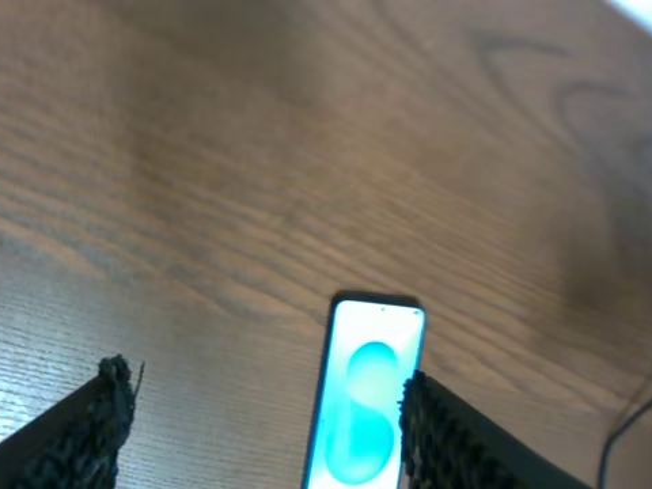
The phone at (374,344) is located 22.5cm from the end effector's fingertips.
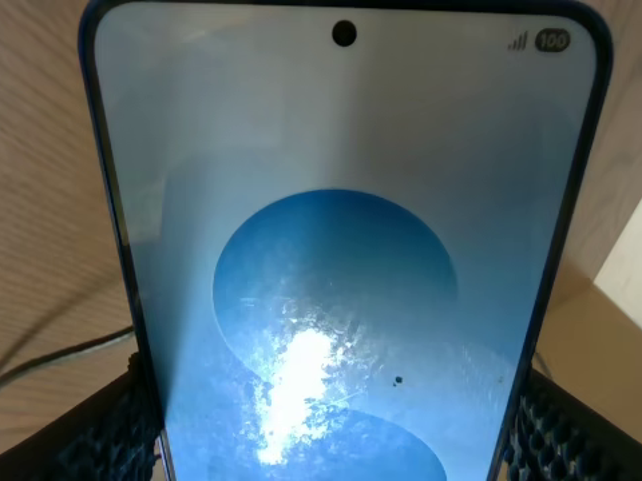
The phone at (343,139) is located 5.7cm from the end effector's fingertips.
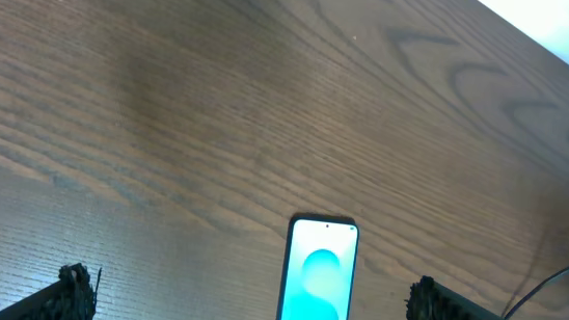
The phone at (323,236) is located 24.0cm from the end effector's fingertips.
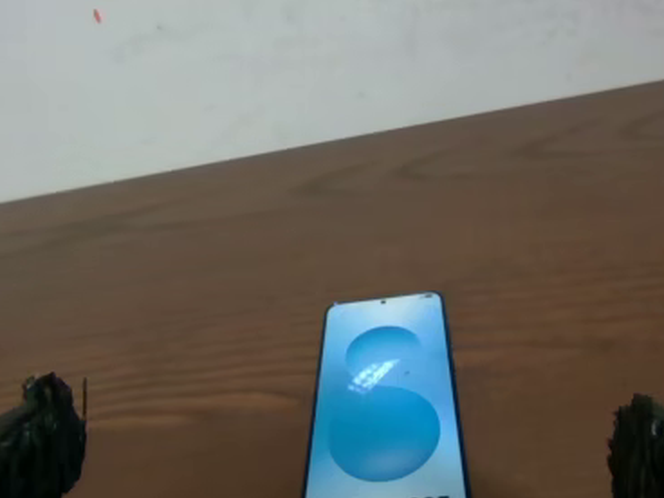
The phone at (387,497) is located 18.0cm from the end effector's fingertips.
